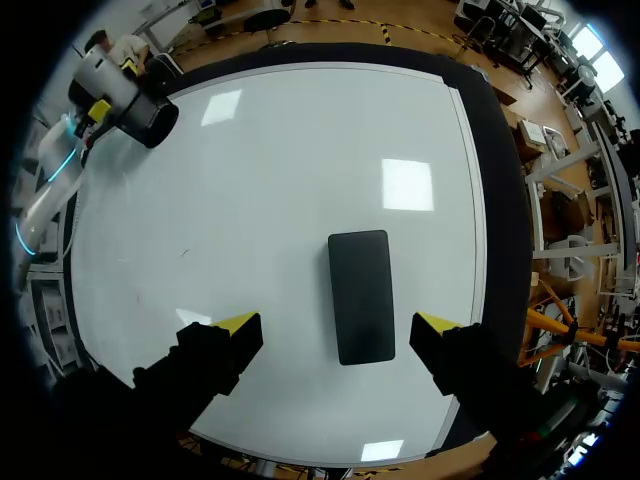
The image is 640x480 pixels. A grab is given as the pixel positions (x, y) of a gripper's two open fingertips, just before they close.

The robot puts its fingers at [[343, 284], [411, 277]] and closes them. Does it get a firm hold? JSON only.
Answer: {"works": false, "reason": "finger_hits_object"}

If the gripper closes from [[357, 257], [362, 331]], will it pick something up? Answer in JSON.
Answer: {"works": false, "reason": "too_narrow"}

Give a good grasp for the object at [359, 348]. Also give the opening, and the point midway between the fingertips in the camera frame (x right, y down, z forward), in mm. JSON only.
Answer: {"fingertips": [[321, 299], [396, 290]], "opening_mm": 68, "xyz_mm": [25, 48, 181]}

